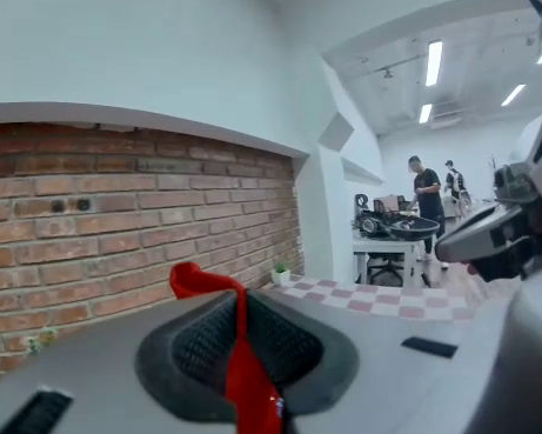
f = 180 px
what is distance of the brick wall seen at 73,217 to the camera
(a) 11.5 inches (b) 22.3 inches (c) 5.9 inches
a
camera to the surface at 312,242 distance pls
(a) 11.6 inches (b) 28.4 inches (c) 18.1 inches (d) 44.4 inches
d
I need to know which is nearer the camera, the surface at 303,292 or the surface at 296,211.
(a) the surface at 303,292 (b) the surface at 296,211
a
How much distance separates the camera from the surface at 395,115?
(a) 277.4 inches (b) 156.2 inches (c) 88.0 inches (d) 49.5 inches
b
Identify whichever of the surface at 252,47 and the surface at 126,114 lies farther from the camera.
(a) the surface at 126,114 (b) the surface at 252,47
b
